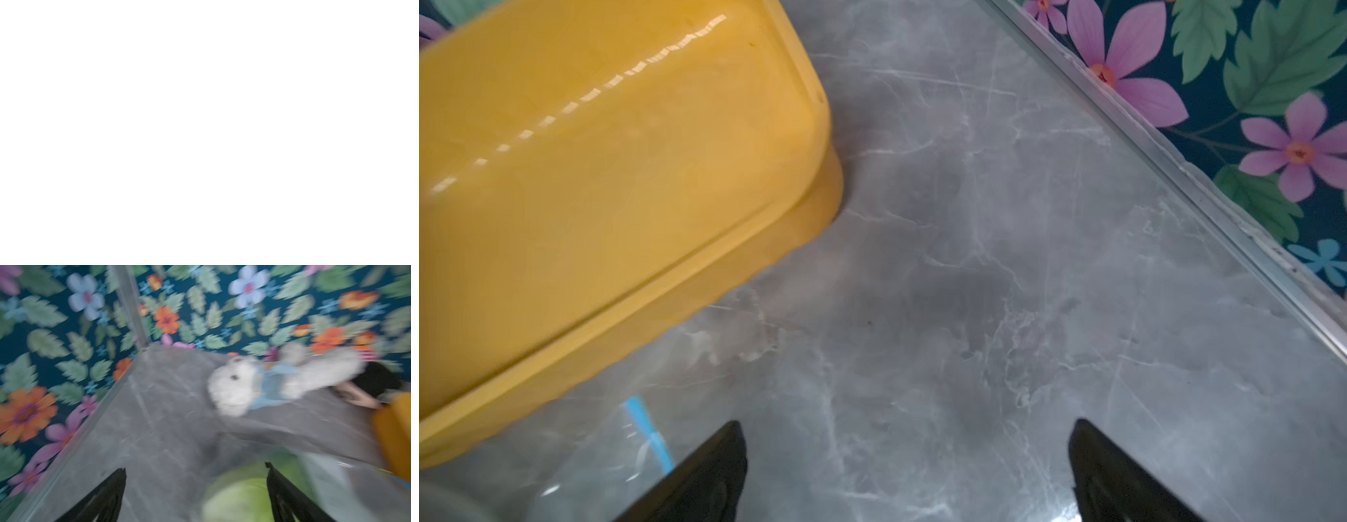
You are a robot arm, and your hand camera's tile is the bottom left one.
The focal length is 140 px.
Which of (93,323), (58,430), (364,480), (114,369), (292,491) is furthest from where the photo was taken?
(114,369)

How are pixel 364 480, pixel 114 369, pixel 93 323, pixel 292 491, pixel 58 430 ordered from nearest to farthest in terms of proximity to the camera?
pixel 292 491, pixel 364 480, pixel 58 430, pixel 93 323, pixel 114 369

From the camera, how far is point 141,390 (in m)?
0.412

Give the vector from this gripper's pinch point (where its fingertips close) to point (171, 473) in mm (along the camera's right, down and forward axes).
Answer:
(-53, 97, 190)

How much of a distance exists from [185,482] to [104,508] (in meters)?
0.229

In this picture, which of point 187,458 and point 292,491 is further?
point 187,458

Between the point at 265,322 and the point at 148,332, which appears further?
the point at 148,332

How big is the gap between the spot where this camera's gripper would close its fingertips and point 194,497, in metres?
0.210

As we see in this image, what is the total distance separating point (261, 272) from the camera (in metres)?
0.352

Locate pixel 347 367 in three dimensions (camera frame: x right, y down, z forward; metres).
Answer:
(0.302, -0.051, 0.289)

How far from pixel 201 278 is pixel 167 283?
0.100 metres

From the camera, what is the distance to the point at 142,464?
11.63 inches

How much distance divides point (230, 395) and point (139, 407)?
0.772 feet

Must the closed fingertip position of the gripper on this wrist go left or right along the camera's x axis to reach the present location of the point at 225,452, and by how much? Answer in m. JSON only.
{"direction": "right", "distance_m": 0.059}

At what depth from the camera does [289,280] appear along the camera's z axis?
1.155 feet

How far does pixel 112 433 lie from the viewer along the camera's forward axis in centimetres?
33.6

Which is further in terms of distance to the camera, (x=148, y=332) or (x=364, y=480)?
(x=148, y=332)

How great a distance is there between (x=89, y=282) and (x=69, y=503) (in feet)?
1.566

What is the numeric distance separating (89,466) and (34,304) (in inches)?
12.76

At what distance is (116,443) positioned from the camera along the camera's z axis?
32.1 cm

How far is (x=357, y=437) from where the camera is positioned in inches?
12.93

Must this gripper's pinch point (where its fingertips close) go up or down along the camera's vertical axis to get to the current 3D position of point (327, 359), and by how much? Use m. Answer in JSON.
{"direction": "up", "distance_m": 0.122}

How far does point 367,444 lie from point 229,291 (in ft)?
1.561

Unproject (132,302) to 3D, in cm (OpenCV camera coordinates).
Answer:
(-21.2, -27.8, 46.2)

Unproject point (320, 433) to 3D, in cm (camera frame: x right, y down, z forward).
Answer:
(28.6, 8.5, 33.5)

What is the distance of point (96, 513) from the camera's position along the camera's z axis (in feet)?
0.222

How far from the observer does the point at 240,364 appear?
31.4cm
